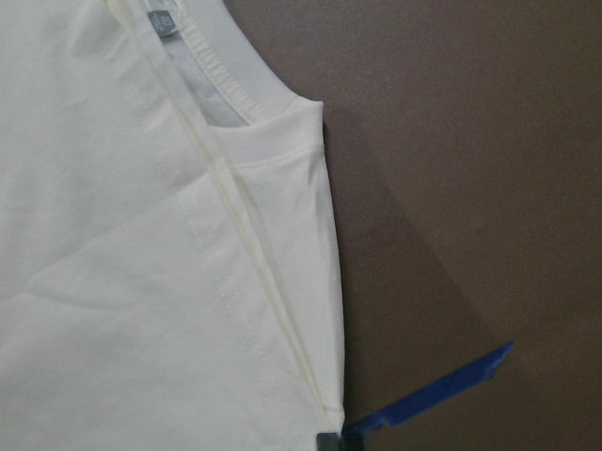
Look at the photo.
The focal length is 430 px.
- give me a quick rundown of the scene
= A white garment lies folded on a plain brown surface, with a ribbed band and a small grey label near the top. A strip of blue tape is stuck to the surface at the lower right. Something small and dark, possibly the gripper tip, shows at the bottom edge by the cloth.
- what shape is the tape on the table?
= long, thin strip
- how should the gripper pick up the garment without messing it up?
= Pinch a folded edge gently and lift slowly so the layers don't slip apart.
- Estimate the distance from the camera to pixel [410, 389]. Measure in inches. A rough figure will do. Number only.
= 8
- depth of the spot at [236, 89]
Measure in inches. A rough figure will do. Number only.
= 9
